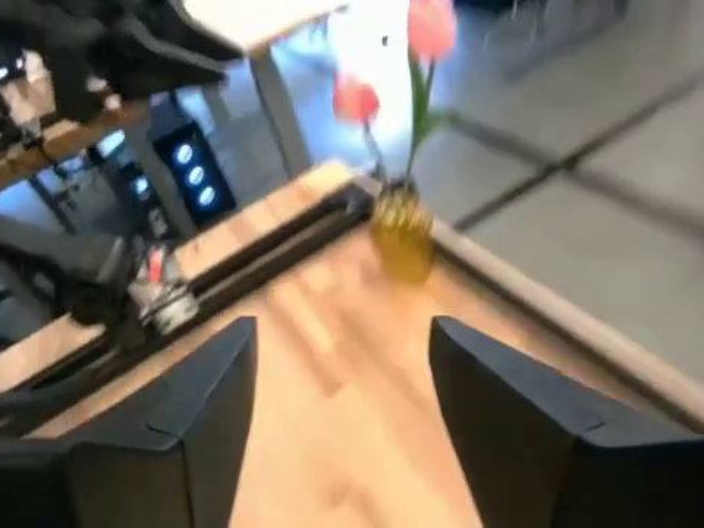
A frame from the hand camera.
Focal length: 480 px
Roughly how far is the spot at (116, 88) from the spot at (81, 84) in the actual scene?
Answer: 3.8 cm
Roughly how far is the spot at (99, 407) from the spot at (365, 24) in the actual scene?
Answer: 374.2 cm
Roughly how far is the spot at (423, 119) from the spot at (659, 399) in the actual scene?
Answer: 30.4 cm
